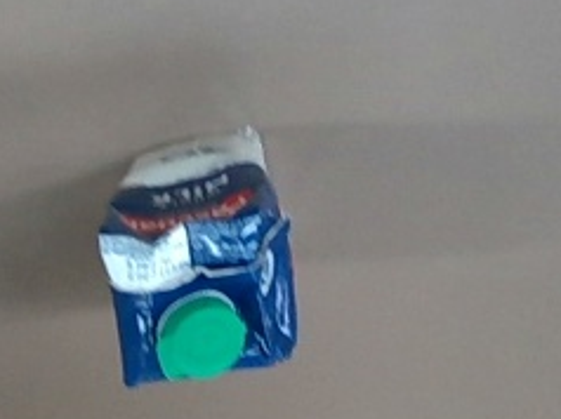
Exceeds 0.6 in in width: the green cap at (199, 342)? (yes/no) -> yes
Estimate the distance from the camera to the green cap at (199, 342). -> 13.5 in
